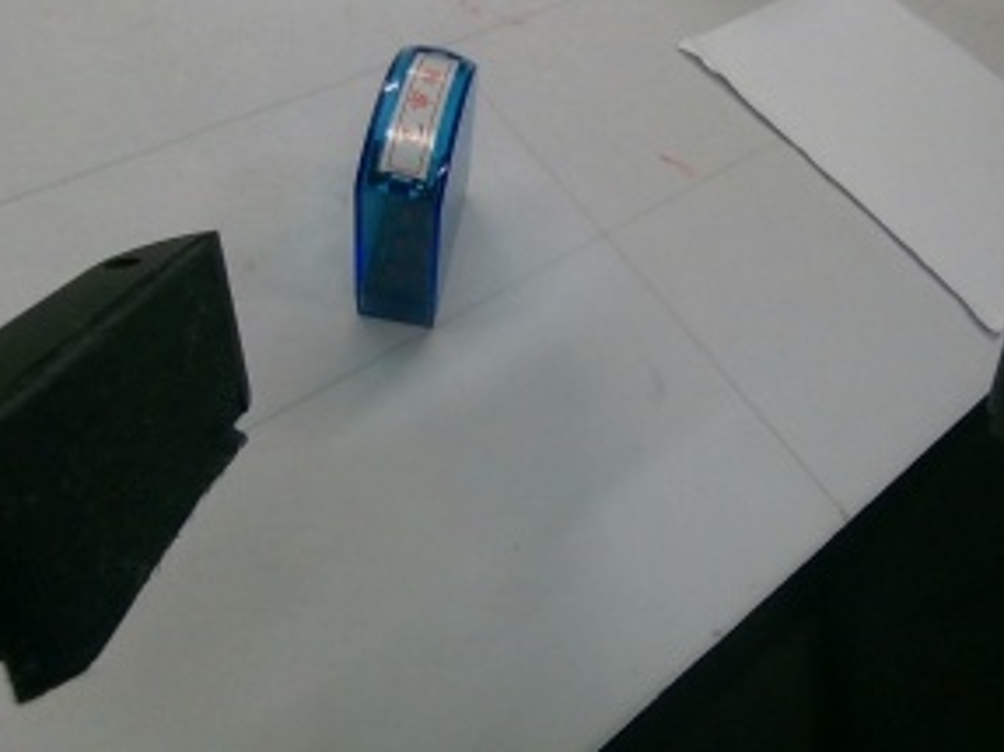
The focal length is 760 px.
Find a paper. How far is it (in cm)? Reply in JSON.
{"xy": [977, 180], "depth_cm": 27.7}
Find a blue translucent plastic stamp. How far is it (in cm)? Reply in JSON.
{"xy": [414, 159], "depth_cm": 16.3}
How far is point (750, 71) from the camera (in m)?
0.282
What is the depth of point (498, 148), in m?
0.242
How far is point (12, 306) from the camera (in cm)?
18.7
